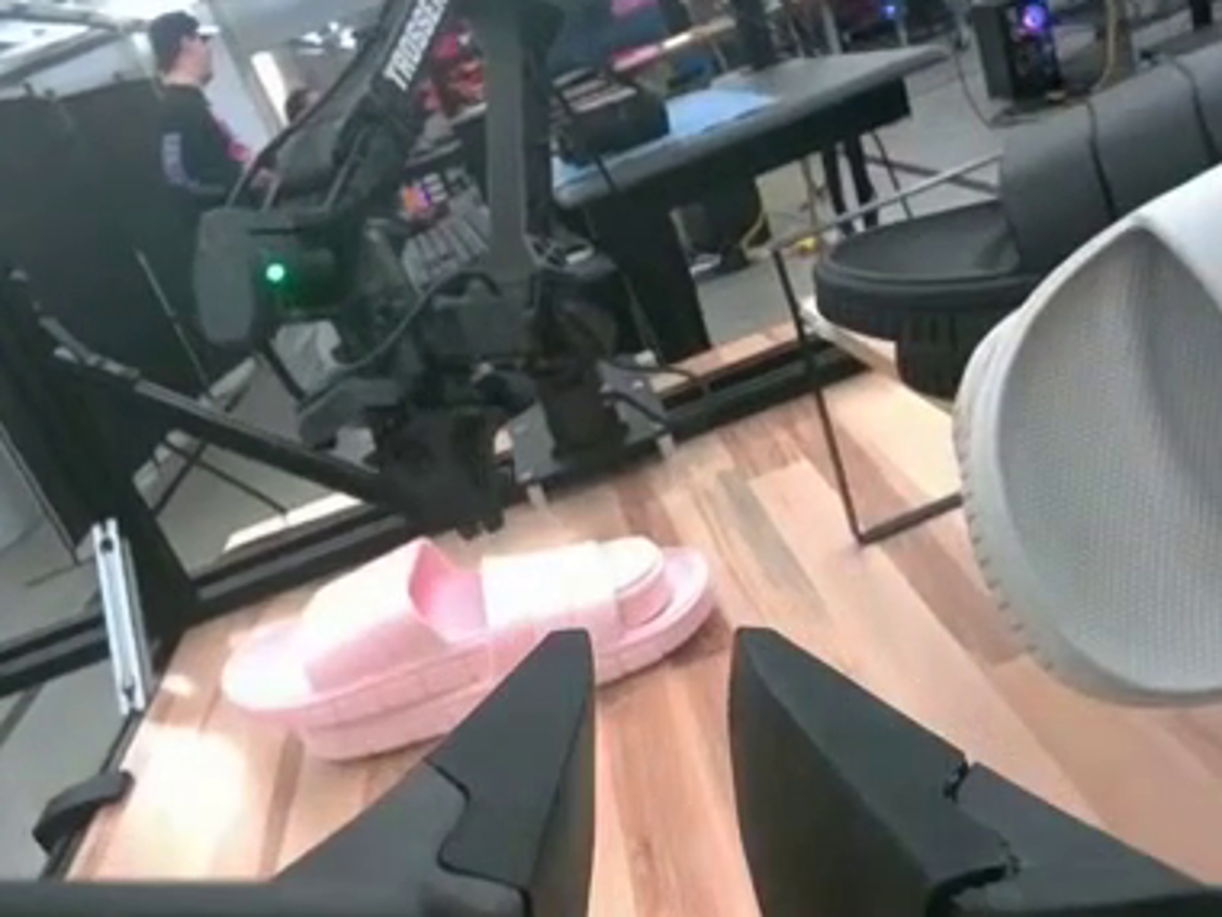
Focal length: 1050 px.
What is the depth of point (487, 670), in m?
0.547
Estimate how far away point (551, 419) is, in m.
0.808
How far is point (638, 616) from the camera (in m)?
0.552
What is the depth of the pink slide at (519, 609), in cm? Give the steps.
True size ≈ 26.6 cm
Opposite edges: (231, 699), (697, 554)
Size in the image = √((697 - 231)² + (699 - 554)²) = 488 px
Distance = focal length × true size / size in the image = 1050 × 26.6 / 488 = 57.2 cm
